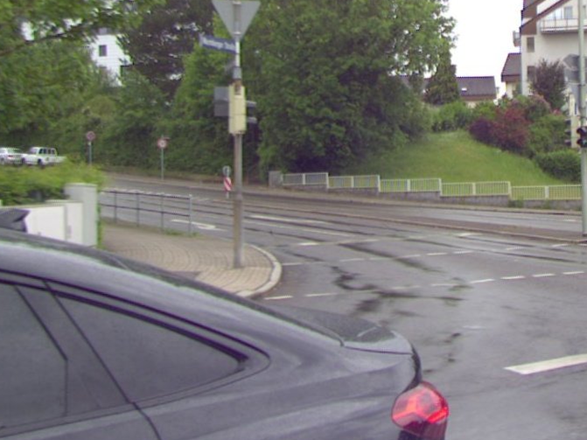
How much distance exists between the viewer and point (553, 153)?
201 feet

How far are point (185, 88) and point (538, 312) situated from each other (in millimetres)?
52006

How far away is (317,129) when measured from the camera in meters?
49.6

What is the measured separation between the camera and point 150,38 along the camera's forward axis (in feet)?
223

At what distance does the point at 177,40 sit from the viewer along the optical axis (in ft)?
256

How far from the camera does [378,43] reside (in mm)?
46538

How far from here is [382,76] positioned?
157ft

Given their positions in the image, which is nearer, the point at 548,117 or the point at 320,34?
the point at 320,34

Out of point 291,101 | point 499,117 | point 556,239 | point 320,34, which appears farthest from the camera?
point 499,117

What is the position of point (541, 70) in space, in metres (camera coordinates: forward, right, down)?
(74.09, 21.91, -12.65)

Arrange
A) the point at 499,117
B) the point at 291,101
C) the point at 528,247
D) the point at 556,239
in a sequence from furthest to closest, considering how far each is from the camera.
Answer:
1. the point at 499,117
2. the point at 291,101
3. the point at 556,239
4. the point at 528,247

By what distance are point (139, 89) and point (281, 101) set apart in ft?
59.8

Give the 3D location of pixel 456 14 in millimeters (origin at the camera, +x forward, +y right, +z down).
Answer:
(51412, 9877, -11964)

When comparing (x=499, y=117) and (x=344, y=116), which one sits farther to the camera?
(x=499, y=117)

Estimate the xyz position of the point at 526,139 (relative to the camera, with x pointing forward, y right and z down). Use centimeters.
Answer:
(6456, 1782, -591)

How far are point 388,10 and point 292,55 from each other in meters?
6.01

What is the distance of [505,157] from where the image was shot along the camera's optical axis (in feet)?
197

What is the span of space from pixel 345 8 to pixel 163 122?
18.8m

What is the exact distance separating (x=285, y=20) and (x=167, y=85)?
49.2ft

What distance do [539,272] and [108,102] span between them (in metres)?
63.6

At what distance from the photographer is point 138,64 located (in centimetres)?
7364

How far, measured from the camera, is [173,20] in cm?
6918

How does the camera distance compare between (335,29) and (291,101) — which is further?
(291,101)
